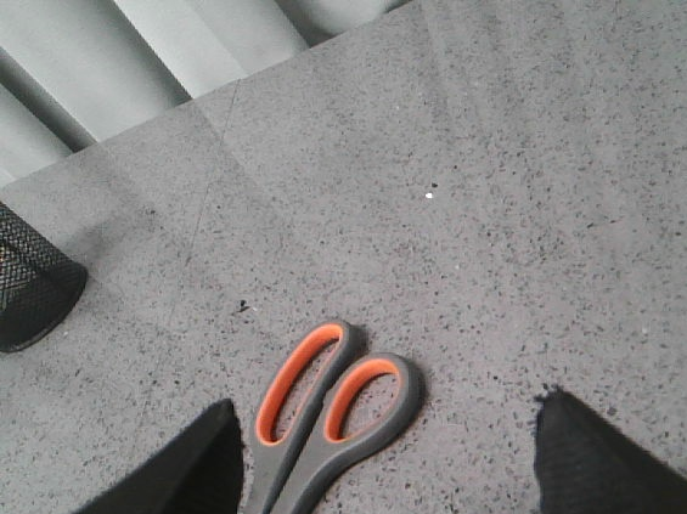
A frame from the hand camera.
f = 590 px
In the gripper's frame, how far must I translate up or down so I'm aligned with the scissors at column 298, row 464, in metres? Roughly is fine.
Down 0.09 metres
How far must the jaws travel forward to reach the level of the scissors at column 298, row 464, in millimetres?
115 millimetres
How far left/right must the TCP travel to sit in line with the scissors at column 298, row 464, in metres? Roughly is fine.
Left 0.04 metres
